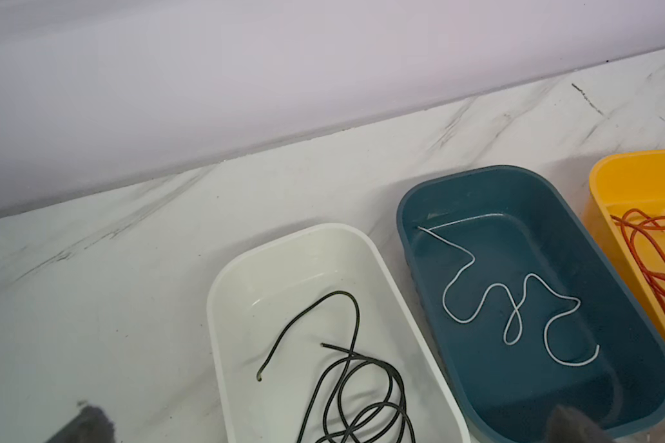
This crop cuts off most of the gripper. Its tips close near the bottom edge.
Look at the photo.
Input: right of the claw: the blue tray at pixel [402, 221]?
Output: Yes.
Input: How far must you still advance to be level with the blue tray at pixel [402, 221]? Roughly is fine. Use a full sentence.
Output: Looking down the gripper's axis, the fingertips are behind the blue tray at pixel [402, 221] by 30 centimetres.
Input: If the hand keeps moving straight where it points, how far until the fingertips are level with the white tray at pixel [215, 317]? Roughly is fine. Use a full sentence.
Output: In the pointing direction, the distance still to close between the jaws and the white tray at pixel [215, 317] is 24 centimetres.
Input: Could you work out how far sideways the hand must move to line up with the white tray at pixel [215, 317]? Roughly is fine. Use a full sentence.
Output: For the fingers to line up with the white tray at pixel [215, 317], the hand should shift 10 centimetres to the left.
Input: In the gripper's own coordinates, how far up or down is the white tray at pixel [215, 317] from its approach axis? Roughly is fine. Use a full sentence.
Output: For the arm to point straight at the white tray at pixel [215, 317], its up/down shift in the gripper frame is 18 centimetres down.
